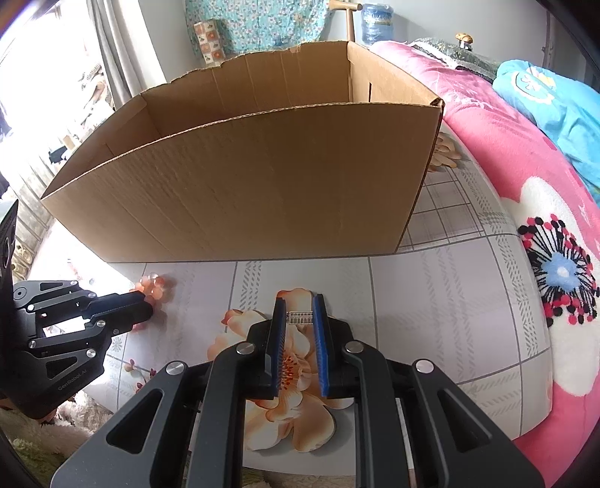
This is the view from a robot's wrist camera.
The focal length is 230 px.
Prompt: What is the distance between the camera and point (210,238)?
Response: 14.4 cm

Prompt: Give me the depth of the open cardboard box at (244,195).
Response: 10.8 cm

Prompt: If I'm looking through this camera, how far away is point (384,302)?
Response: 13.8 cm

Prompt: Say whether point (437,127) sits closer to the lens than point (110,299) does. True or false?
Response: true

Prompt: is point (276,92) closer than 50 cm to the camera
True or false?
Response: true

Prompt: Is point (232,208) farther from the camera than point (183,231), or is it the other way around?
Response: point (183,231)

